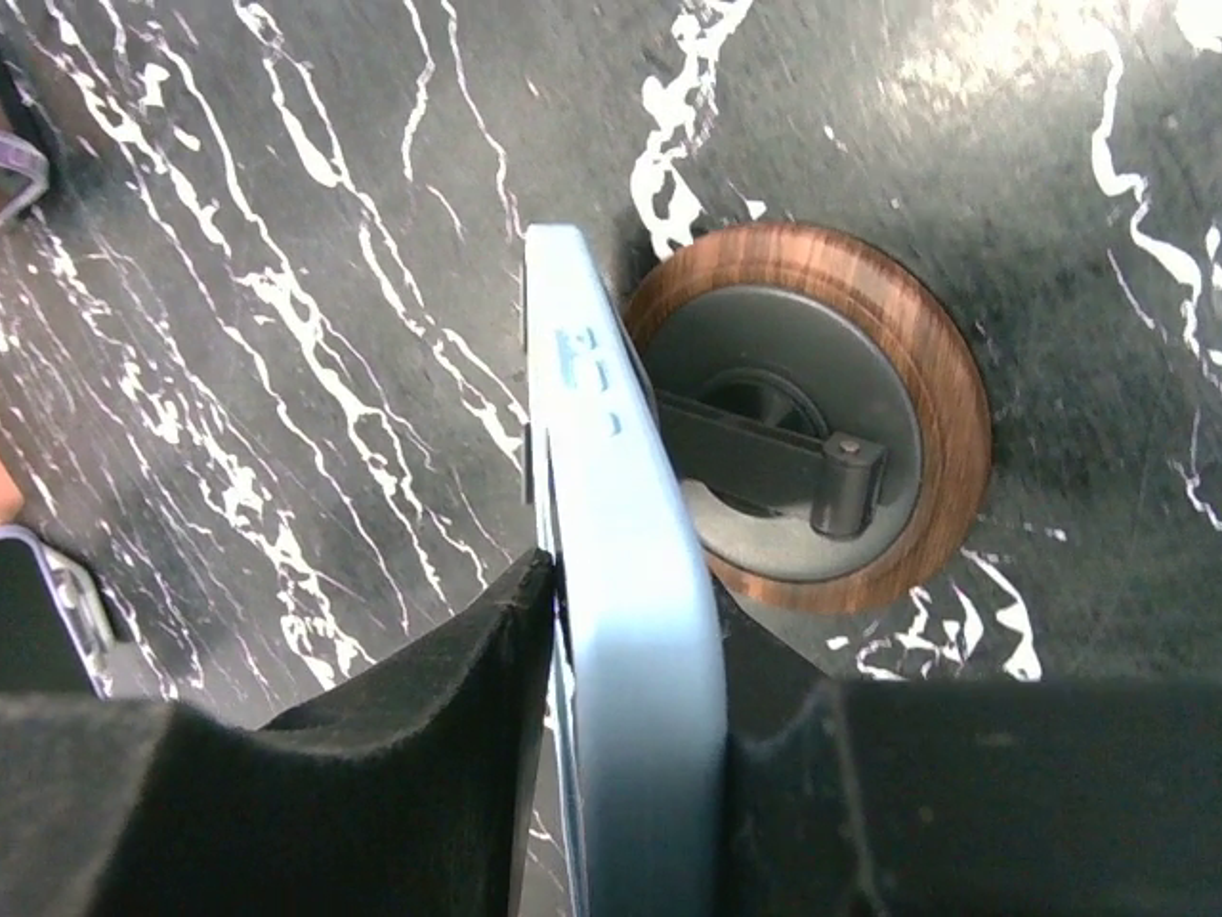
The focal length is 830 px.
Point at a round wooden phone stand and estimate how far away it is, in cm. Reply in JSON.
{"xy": [934, 383], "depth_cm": 16.7}
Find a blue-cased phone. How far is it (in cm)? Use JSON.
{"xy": [621, 575], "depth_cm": 8.3}
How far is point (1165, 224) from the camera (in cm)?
14.0
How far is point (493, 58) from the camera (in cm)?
20.0
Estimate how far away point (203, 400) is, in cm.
34.3
